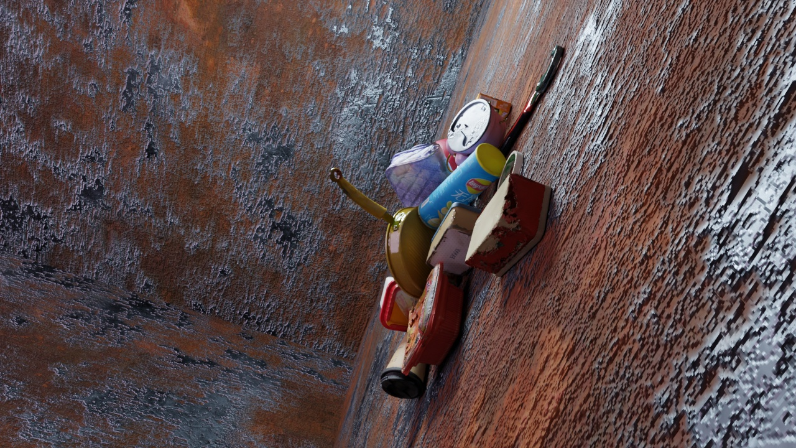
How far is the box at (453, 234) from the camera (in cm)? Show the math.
Opposite edges: (462, 203), (445, 271)
Actual size across the view ≈ 12.9 cm
Size in pixels = √((462 - 445)² + (271 - 203)²) = 70 px
Focal length ≈ 570 px
Depth = focal length · actual size / size in pixels = 570 · 12.9 / 70 = 105.0 cm
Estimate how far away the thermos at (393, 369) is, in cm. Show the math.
Opposite edges: (405, 334), (405, 398)
Actual size across the view ≈ 13.4 cm
Size in pixels = 398 - 334 = 64 px
Depth = focal length · actual size / size in pixels = 570 · 13.4 / 64 = 119.3 cm
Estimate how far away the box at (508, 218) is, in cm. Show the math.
Opposite edges: (528, 178), (490, 273)
Actual size across the view ≈ 14.4 cm
Size in pixels = √((528 - 490)² + (273 - 178)²) = 102 px
Depth = focal length · actual size / size in pixels = 570 · 14.4 / 102 = 80.5 cm
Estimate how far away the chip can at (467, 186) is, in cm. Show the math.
Opposite edges: (499, 150), (426, 225)
Actual size across the view ≈ 20.6 cm
Size in pixels = √((499 - 426)² + (225 - 150)²) = 105 px
Depth = focal length · actual size / size in pixels = 570 · 20.6 / 105 = 111.8 cm
